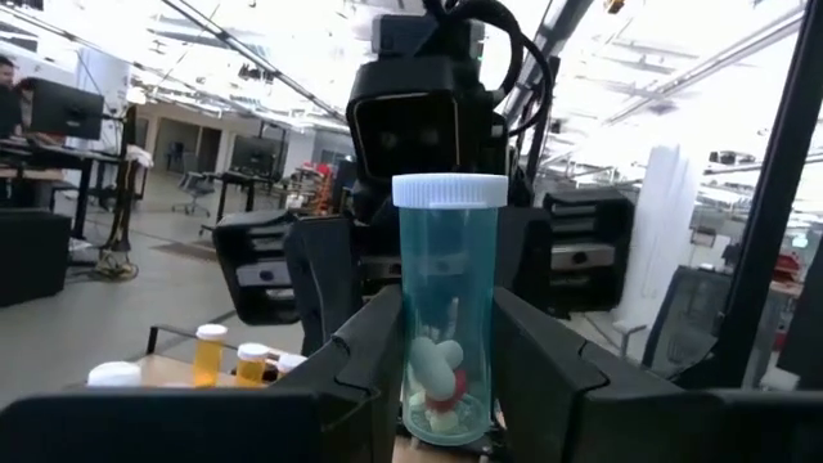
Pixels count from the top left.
**When the yellow medicine bottle at (210,332) is spotted before the cap at (421,190) during a straight side-to-side glance across the photo, toward which side, left or right, is the glance moving? Format: JSON**
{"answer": "right"}

**If I'm looking into the lens and want the cap at (421,190) moved next to the yellow medicine bottle at (210,332), do I move it to my right or left? Format: JSON**
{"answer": "right"}

**For which would a laser rangefinder at the camera measure a longer light flight time: the cap at (421,190) or the yellow medicine bottle at (210,332)? Format: JSON**
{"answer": "the yellow medicine bottle"}

**If this were one lens of a stereo pair, which would show the larger disparity between left and right images: the yellow medicine bottle at (210,332) or the cap at (421,190)? Format: JSON**
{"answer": "the cap"}

